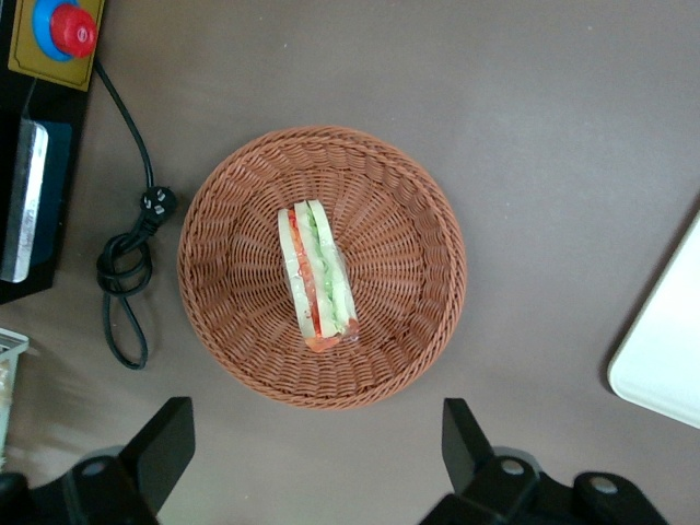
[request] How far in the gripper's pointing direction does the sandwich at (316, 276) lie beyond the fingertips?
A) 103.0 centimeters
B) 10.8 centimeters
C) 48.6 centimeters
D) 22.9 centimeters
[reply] D
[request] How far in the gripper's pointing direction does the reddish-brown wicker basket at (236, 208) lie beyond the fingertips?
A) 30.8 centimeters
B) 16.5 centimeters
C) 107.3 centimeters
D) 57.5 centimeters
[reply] A
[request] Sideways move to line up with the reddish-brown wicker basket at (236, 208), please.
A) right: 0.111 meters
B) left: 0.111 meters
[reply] B
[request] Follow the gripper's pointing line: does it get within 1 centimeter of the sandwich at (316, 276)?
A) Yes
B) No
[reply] B
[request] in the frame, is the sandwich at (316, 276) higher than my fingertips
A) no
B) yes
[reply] B
